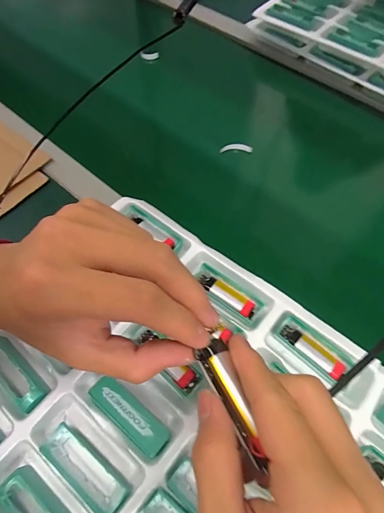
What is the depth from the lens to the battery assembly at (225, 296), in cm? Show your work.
Opposite edges: (200, 275), (253, 313)
Actual span across the view ≈ 7.0 cm
Span in pixels = sqrt((253 - 200)^2 + (313 - 275)^2) = 65 px
Focal length ≈ 340 px
Depth = focal length * actual span / span in pixels = 340 * 7.0 / 65 = 36.6 cm
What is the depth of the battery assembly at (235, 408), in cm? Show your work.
Opposite edges: (213, 336), (264, 473)
Actual span across the view ≈ 6.9 cm
Span in pixels = sqrt((264 - 213)^2 + (473 - 336)^2) = 146 px
Depth = focal length * actual span / span in pixels = 340 * 6.9 / 146 = 16.1 cm
